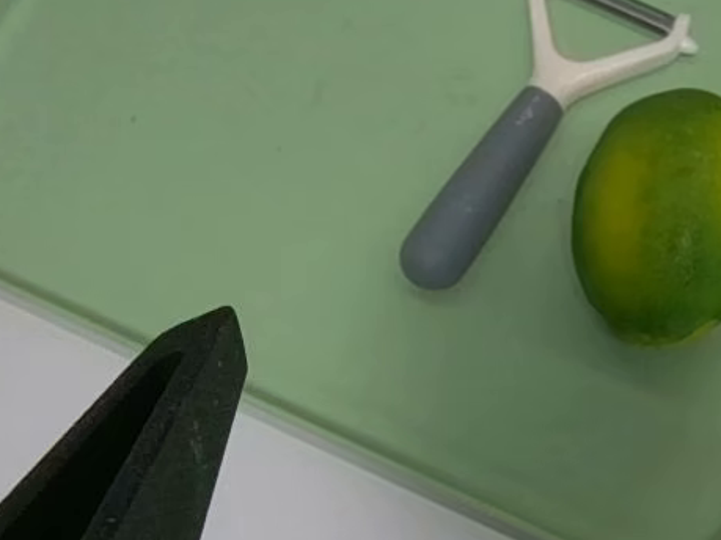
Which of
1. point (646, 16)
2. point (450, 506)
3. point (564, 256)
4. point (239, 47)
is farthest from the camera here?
point (239, 47)

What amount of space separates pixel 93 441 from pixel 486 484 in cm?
25.9

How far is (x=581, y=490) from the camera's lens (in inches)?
13.03

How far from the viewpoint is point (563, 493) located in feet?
1.09

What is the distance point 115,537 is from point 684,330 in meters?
0.24

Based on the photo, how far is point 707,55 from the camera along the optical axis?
1.249 feet

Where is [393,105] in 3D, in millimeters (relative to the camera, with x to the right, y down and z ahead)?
(15, -64, 414)

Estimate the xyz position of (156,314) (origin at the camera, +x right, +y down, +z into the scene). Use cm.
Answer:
(-7.6, 1.8, 41.0)

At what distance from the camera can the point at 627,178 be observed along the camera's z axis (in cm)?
30.4

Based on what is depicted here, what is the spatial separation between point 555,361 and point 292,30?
185mm

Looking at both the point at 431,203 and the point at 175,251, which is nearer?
the point at 431,203

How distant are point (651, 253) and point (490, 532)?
4.37 inches

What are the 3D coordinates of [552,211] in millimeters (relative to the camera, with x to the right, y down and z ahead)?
(71, -22, 375)

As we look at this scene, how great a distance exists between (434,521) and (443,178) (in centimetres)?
13.1

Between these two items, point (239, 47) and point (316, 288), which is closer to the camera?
point (316, 288)

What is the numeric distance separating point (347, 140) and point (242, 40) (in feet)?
0.23

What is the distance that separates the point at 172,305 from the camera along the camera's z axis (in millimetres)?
409

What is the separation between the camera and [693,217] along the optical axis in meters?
0.29

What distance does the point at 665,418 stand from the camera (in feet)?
1.09

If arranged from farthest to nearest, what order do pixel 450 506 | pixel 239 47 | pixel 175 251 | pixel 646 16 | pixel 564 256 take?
pixel 239 47 → pixel 175 251 → pixel 646 16 → pixel 564 256 → pixel 450 506

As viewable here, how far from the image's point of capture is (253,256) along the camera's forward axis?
407 mm

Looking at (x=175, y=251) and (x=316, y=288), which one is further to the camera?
(x=175, y=251)

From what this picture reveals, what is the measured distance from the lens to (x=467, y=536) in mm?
339
